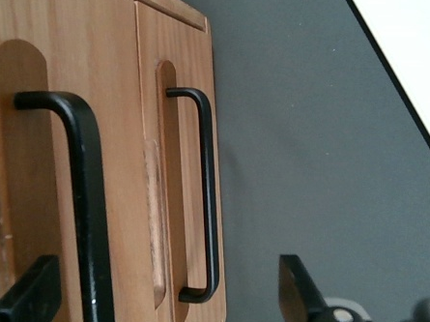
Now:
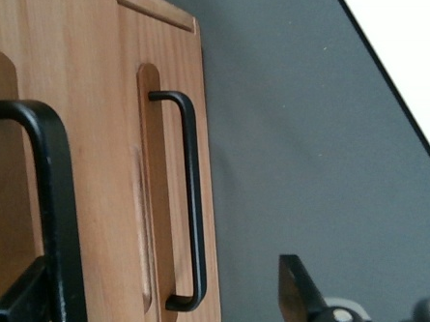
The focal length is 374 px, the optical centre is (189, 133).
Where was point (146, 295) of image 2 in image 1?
[160, 286]
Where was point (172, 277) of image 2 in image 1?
[184, 269]
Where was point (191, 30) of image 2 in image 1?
[203, 29]
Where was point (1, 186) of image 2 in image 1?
[32, 173]
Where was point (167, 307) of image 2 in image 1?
[180, 299]
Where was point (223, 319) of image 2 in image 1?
[228, 314]
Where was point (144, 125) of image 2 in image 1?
[159, 120]
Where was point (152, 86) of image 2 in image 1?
[169, 83]
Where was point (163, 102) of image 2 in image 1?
[179, 99]
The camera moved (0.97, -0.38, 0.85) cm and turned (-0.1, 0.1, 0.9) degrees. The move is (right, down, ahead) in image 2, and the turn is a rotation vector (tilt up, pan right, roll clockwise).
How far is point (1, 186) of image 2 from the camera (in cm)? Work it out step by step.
In image 1: (32, 173)
Lens distortion: small
With the camera's turn undone = (32, 173) rotated by (0.1, -0.1, -0.9) degrees = (32, 175)
Disparity in x = 32 - 1 = 31 px
Pixels from centre = 32 - 189 = -157 px
Depth = (focal length * move right - pixels from centre * move ahead) / disparity = (374 * 0.97 - (-157) * 0.85) / 31 = (362.78 - (-133.45)) / 31 = 496.23 / 31 = 16.0 cm
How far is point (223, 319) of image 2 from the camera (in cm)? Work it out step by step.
In image 1: (228, 314)
Lens distortion: small
With the camera's turn undone = (228, 314) rotated by (0.1, -0.1, -0.9) degrees = (230, 313)
Disparity in x = 230 - 223 = 7 px, too small to triangulate
Estimated depth ≈ 43.0 cm
